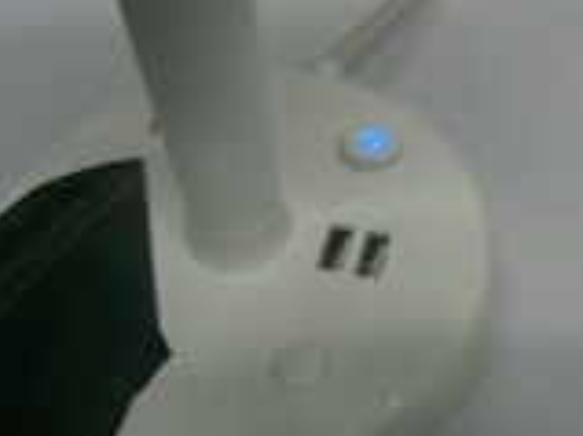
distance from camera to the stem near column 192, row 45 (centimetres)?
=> 14 centimetres
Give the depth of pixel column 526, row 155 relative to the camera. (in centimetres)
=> 23 centimetres
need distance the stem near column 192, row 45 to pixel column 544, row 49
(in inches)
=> 7 inches
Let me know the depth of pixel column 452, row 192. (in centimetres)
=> 19 centimetres
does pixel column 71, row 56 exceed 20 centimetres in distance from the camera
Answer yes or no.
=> yes
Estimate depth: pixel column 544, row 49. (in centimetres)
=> 26 centimetres
